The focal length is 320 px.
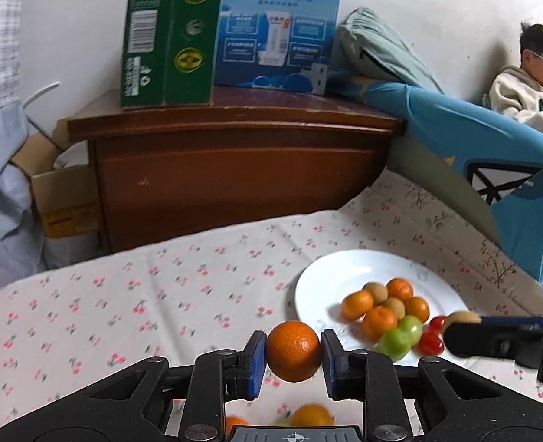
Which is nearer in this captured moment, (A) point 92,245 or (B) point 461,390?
(B) point 461,390

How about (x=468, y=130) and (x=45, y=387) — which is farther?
(x=468, y=130)

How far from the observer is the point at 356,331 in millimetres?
299

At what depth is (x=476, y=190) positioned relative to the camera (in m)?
0.356

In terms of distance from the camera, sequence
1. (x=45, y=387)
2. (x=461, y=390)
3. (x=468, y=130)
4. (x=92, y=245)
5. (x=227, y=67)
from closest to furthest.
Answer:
(x=461, y=390) < (x=45, y=387) < (x=468, y=130) < (x=92, y=245) < (x=227, y=67)

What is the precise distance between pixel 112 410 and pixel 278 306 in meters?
0.273

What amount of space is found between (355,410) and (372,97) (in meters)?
0.519

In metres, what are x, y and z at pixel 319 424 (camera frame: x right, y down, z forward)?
(0.031, 0.138, 0.187)

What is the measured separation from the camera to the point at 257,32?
57.4 centimetres

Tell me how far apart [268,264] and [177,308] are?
12.5 cm

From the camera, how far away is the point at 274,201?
0.494 m

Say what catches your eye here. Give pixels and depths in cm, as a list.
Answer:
- cherry-print bed (122, 290): 31.9 cm
- white plate (339, 271): 37.5 cm
- orange mandarin (294, 351): 12.8 cm

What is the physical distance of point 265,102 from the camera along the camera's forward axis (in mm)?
438

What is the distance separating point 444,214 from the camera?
403mm

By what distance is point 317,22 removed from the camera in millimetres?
549

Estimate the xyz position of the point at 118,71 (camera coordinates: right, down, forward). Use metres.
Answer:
(-0.375, -0.372, 0.667)

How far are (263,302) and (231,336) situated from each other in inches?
2.22

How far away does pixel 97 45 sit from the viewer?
0.614 m
